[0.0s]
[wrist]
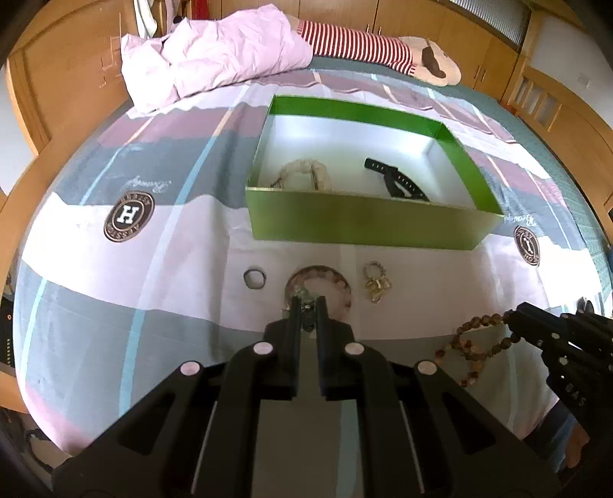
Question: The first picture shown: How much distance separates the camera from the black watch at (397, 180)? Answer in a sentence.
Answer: Its depth is about 0.297 m.

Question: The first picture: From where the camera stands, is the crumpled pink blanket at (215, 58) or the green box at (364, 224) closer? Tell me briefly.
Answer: Going with the green box.

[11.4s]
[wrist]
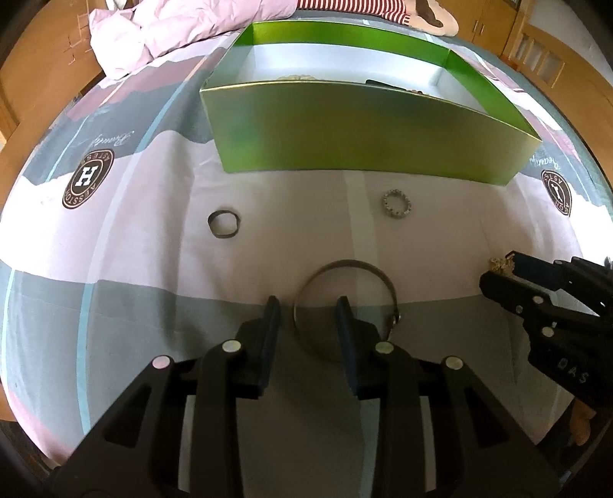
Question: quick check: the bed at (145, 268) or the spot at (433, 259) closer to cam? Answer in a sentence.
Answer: That would be the bed at (145, 268).

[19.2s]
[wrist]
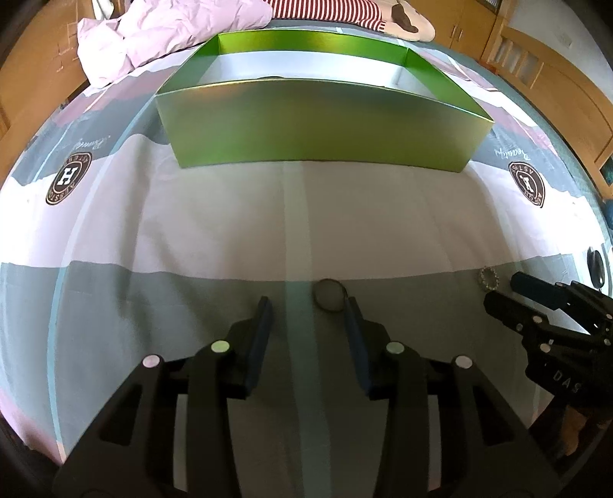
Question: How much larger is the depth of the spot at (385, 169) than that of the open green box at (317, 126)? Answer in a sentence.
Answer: The spot at (385, 169) is 0.035 m farther back.

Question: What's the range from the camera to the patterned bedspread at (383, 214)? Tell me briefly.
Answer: Roughly 0.164 m.

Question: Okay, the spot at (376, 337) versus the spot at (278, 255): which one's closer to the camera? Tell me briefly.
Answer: Looks like the spot at (376, 337).

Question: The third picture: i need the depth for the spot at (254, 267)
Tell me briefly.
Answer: 0.137 m.

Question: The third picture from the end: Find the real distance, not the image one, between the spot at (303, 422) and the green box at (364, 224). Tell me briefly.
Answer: Just about 0.181 m.

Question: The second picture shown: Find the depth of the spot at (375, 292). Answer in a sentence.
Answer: It's about 0.129 m away.

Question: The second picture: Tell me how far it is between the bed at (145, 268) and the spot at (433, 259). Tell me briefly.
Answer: Roughly 0.183 m in a straight line.

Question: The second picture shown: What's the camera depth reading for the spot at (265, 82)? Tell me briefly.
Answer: Roughly 0.101 m.

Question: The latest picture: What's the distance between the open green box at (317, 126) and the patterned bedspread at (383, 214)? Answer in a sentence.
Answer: I'd say 0.079 m.

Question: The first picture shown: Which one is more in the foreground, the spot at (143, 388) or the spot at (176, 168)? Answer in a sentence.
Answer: The spot at (143, 388) is closer.

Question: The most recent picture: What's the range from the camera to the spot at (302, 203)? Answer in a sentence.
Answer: That's 0.162 m.

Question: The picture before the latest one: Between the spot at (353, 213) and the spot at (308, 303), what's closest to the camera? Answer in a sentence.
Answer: The closer one is the spot at (308, 303).

